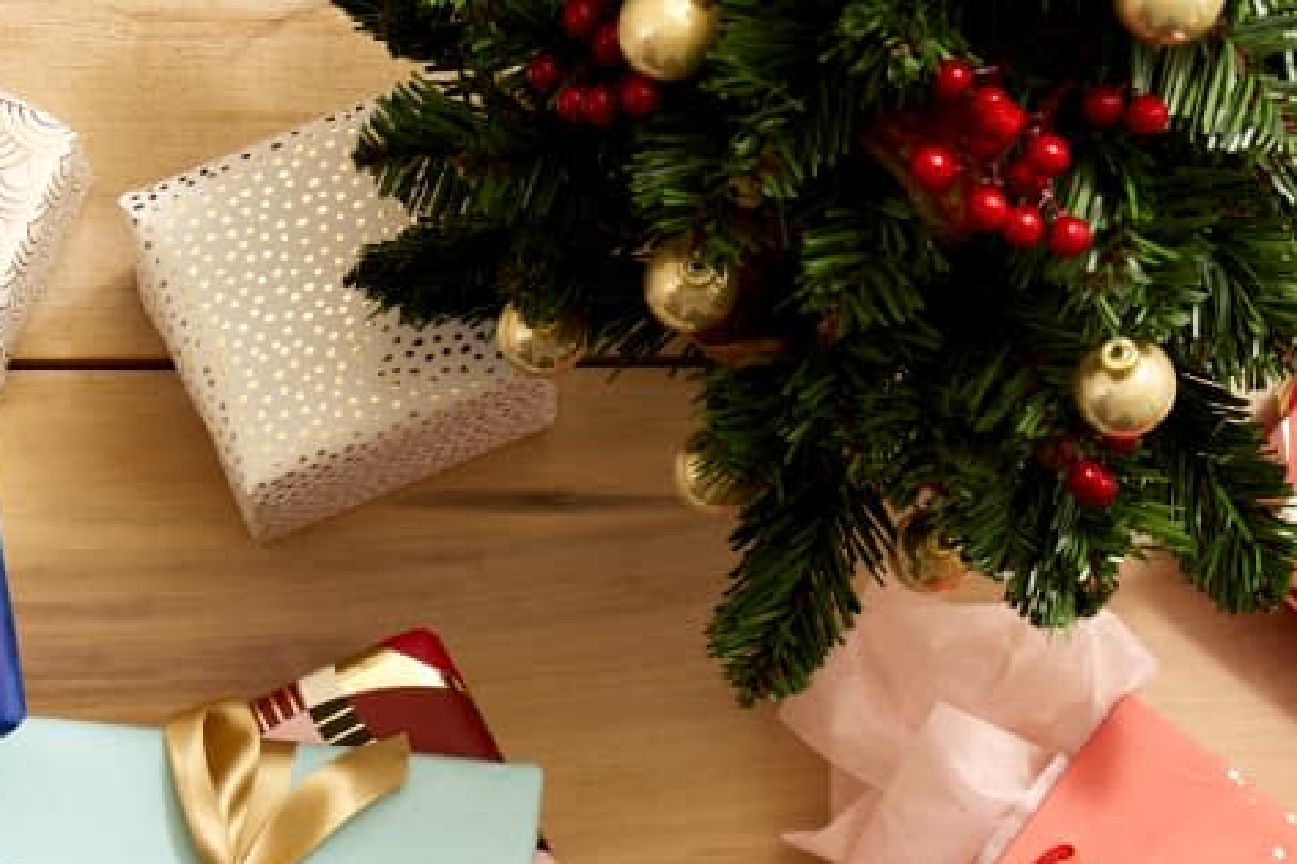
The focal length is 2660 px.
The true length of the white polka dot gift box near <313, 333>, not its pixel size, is 164 millimeters.
